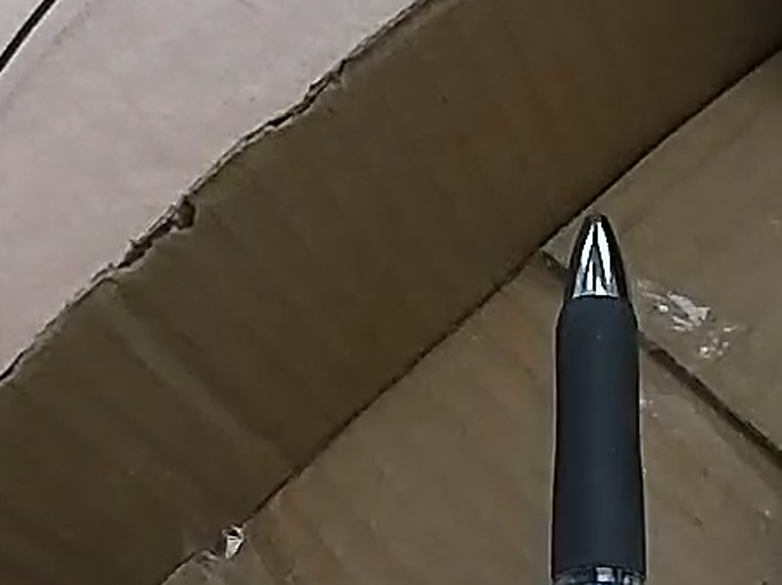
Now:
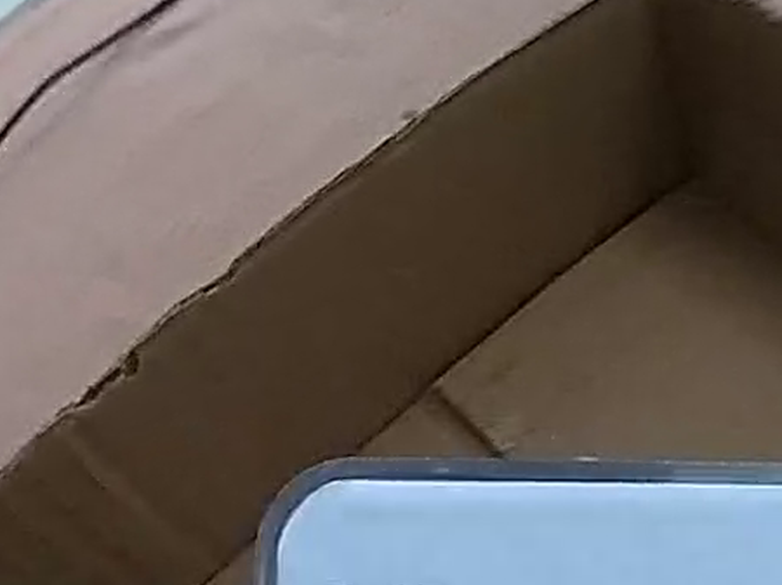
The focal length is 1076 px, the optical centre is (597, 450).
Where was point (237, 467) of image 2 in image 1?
[312, 348]
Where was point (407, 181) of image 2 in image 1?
out of view
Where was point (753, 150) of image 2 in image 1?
out of view
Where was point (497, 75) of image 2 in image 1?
out of view
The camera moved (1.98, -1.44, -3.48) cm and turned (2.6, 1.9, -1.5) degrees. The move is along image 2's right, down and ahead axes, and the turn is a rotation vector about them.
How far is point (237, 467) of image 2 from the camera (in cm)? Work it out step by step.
Match in image 1: (312, 348)
Lens distortion: too large to triangulate
Depth by eye: about 21.4 cm
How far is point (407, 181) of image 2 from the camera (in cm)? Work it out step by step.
Match in image 1: out of view, so can't triangulate
Depth by eye: about 20.1 cm
